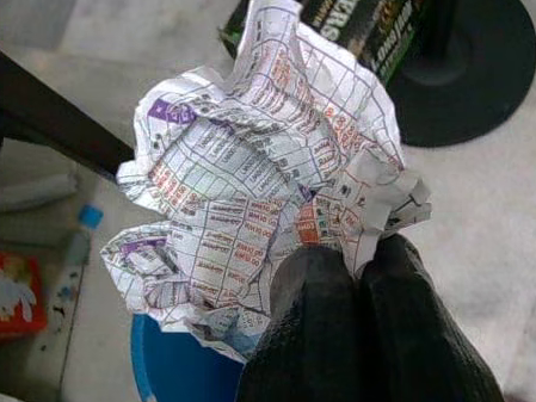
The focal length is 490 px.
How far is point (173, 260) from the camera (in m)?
0.122
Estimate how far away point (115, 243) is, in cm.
12.0
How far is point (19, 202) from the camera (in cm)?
77.6
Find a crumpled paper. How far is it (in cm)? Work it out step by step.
Position in the image: (263, 173)
Edge pixels: (116, 284), (376, 79)
Span in the image = sqrt((376 - 116)^2 + (284 - 79)^2) = 331 px
Real span: about 8.0 cm
Distance from the camera = focal length * real span / span in the image = 490 * 8.0 / 331 = 11.8 cm
